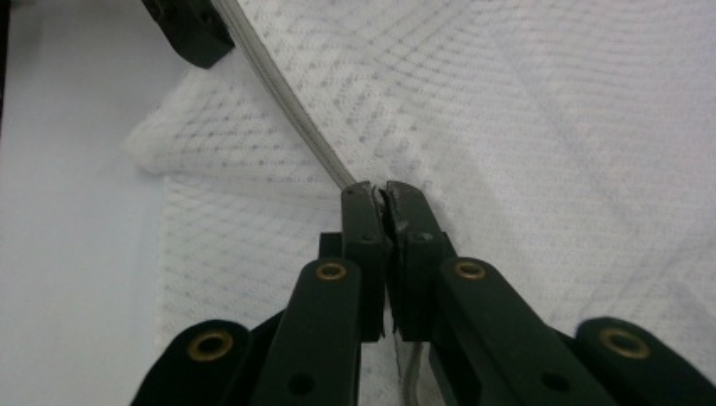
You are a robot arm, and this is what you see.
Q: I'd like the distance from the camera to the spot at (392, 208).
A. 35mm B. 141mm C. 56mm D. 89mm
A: D
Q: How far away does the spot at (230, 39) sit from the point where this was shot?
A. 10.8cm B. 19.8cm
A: A
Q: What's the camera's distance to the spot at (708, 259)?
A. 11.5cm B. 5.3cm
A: A
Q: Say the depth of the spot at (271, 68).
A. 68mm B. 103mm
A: B
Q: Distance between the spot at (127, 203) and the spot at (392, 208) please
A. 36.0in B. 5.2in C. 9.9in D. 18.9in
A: B
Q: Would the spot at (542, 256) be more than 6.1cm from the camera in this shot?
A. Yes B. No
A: A
